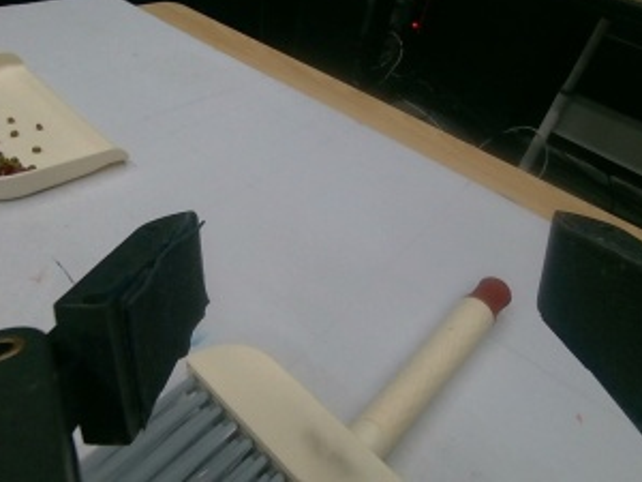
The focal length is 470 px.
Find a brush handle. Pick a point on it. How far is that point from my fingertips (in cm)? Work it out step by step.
Where the fingertips would meet: at (371, 251), depth ≈ 11.2 cm
Brush handle: at (401, 401), depth ≈ 21.8 cm
Ahead = object depth - fingertip depth = 21.8 - 11.2 = 10.6 cm
Right of the fingertips ≈ 2.2 cm
Down from the fingertips ≈ 7.7 cm
Total distance = sqrt(ahead^2 + right^2 + down^2) = sqrt(10.6^2 + 2.2^2 + 7.7^2) = 13.3 cm
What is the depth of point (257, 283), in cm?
27.8
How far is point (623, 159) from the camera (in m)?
1.473
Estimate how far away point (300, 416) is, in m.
0.197
